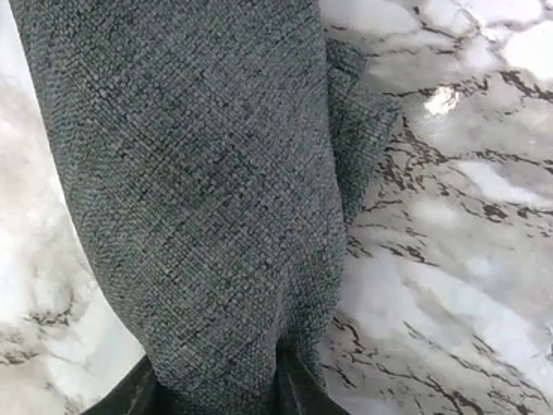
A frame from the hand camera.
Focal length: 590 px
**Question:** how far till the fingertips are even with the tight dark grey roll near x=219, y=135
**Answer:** 1.0 centimetres

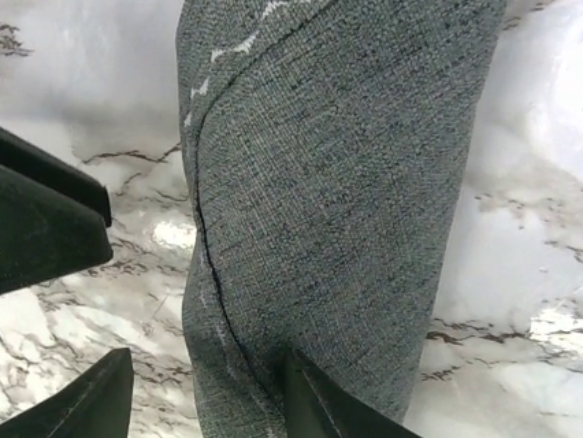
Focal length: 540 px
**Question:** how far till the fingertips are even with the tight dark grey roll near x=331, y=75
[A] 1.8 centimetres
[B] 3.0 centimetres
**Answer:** B

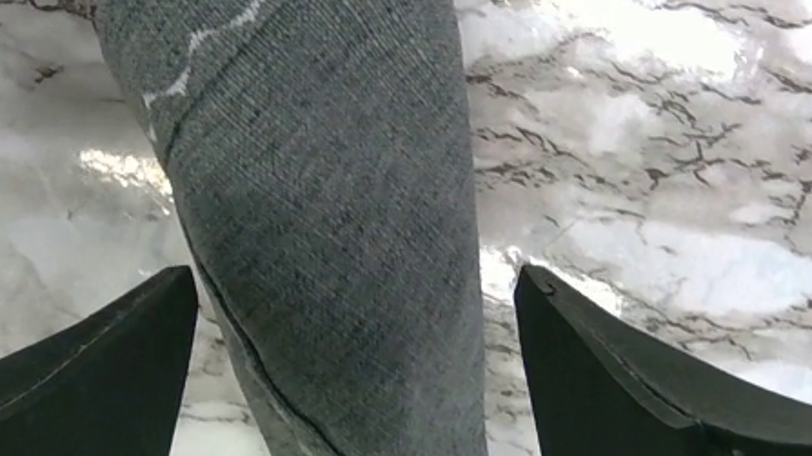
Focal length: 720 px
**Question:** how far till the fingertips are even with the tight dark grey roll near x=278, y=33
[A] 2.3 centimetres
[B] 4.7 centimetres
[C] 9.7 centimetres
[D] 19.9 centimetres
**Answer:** A

